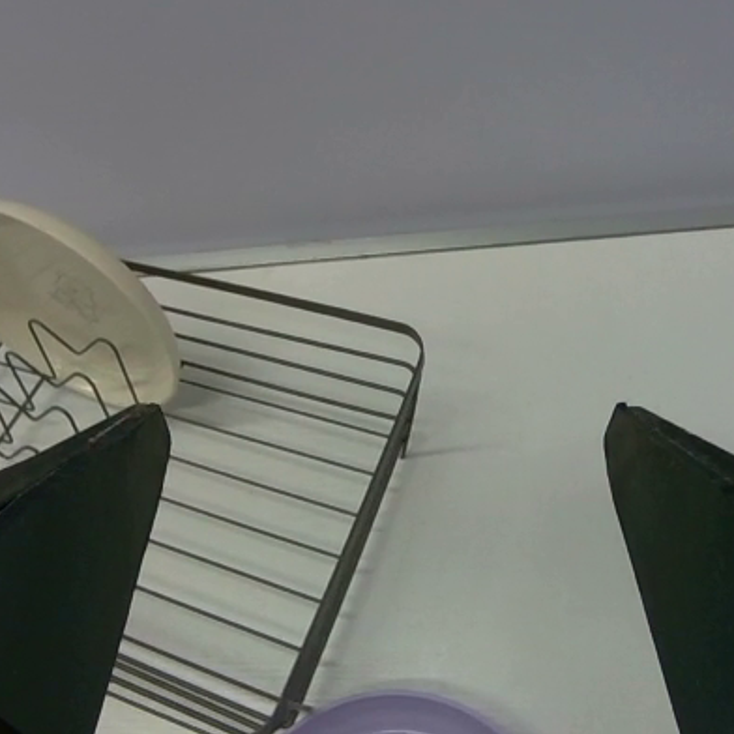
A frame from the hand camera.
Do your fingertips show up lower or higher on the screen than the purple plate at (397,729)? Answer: In the 2D image, the fingertips appear higher than the purple plate at (397,729).
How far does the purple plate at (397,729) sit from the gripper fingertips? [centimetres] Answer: Close to 34.9 cm.
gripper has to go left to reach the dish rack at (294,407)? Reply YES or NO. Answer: YES.
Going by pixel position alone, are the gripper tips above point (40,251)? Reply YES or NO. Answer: NO.
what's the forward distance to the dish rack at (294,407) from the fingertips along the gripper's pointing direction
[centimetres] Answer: 23.5 cm forward.
